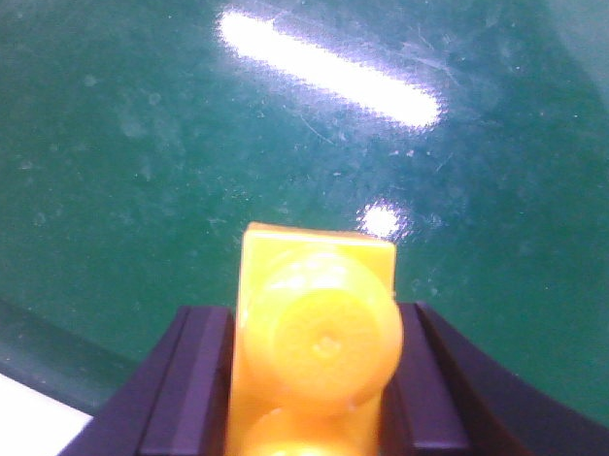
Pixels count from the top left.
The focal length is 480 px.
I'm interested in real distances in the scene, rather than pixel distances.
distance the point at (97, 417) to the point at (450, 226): 10.2 inches
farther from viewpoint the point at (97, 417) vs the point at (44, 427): the point at (44, 427)
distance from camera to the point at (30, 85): 12.0 inches
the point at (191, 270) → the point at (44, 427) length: 4.4 inches
